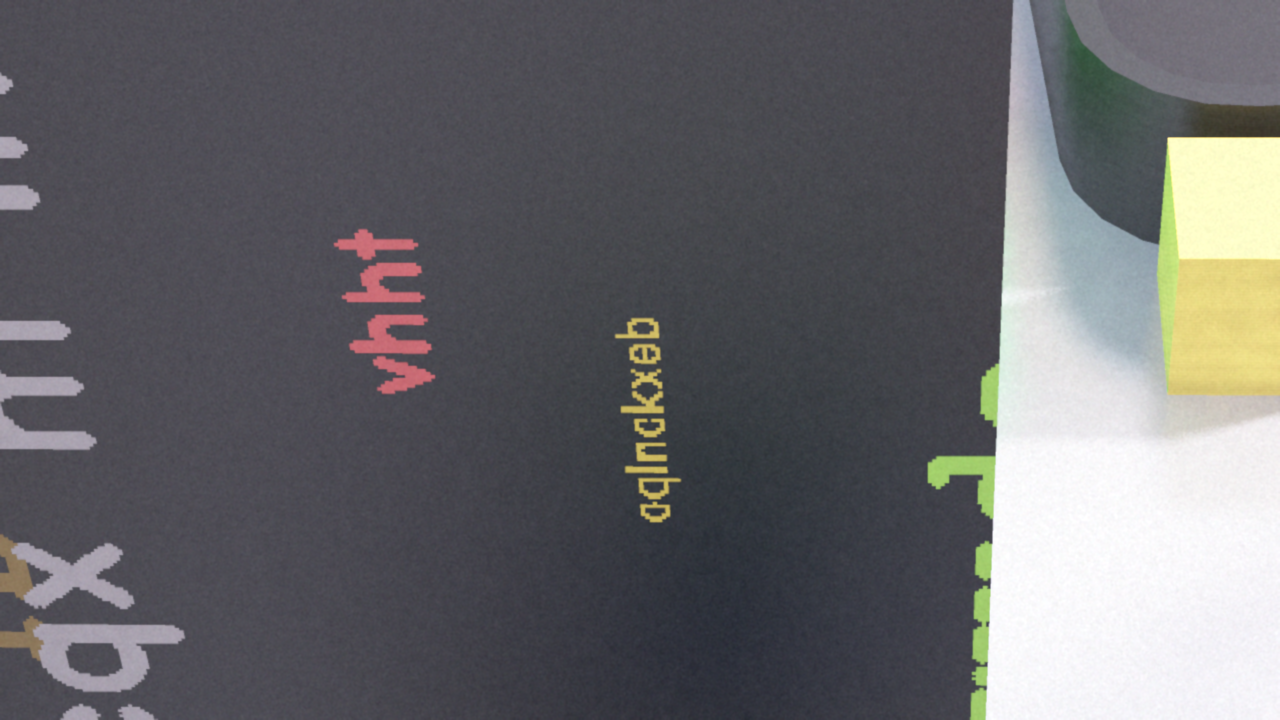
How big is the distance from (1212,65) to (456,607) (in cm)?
32.5

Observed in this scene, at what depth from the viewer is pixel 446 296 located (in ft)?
0.718

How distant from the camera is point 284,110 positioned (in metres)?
0.208

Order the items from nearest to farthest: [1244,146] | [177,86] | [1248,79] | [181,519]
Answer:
[177,86], [181,519], [1244,146], [1248,79]

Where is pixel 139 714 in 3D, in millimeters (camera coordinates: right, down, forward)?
(-40, 28, 252)

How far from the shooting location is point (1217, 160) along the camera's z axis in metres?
0.482

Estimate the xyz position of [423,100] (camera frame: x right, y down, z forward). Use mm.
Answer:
(-14, -17, 207)

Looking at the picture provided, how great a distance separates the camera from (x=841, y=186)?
0.690ft

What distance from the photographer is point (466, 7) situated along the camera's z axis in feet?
0.662

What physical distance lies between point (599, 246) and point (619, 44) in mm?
17

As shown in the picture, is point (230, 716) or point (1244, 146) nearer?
point (230, 716)

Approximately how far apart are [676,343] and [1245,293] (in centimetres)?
26.4

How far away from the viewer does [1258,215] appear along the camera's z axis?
18.60 inches

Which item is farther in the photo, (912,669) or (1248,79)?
(1248,79)

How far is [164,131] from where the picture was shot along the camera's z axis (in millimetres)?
210

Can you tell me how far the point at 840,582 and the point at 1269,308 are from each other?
9.82 inches

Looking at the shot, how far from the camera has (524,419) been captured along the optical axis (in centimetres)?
22.7

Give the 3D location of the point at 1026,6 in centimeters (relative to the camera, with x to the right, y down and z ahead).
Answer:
(6.8, -6.2, 55.8)

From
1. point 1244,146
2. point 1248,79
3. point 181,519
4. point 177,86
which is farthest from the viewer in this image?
point 1248,79

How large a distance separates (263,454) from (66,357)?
0.053 ft

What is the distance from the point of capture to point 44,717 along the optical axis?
0.253 m

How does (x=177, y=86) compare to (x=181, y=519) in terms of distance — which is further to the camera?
(x=181, y=519)
